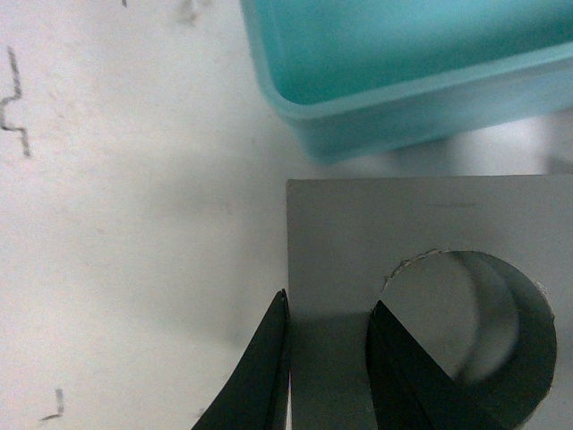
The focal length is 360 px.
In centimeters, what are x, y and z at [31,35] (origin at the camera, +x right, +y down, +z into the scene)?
(-16.1, -11.7, 22.5)

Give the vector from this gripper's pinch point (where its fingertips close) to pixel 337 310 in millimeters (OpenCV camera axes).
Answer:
(4, 2, -11)

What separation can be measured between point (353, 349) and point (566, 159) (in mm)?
182

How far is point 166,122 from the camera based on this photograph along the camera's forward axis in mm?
212

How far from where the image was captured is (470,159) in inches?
7.72

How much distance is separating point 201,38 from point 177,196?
3.83 inches

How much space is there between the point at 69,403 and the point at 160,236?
0.356 feet

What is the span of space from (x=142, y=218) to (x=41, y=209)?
0.064 metres

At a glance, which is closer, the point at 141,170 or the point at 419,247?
the point at 419,247

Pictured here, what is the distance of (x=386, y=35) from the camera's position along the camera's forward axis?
0.206 metres

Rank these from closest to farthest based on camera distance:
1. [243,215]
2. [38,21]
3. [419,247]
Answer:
[419,247] → [243,215] → [38,21]

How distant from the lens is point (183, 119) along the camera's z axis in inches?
8.34

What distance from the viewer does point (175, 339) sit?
20.1 cm

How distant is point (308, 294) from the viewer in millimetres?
91

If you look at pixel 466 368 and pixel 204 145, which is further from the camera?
pixel 204 145

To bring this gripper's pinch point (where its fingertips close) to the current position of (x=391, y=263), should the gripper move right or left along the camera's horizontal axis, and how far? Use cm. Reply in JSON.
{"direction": "right", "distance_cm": 1.8}

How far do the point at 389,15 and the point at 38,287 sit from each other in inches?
10.30

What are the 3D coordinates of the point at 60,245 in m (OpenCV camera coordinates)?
(-0.135, 0.015, 0.211)

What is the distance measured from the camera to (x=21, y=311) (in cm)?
21.0

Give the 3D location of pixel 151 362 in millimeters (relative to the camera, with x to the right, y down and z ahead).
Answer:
(-76, 81, 201)

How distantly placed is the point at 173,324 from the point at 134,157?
0.101 m

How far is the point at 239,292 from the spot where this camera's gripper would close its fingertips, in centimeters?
10.7

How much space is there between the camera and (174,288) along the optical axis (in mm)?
204

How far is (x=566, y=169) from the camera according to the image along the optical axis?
19.2cm

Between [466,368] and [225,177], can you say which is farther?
[225,177]

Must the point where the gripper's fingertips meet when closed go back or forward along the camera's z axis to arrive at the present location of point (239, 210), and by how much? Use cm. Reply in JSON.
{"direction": "forward", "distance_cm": 10.3}

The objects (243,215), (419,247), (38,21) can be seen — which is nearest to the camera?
(419,247)
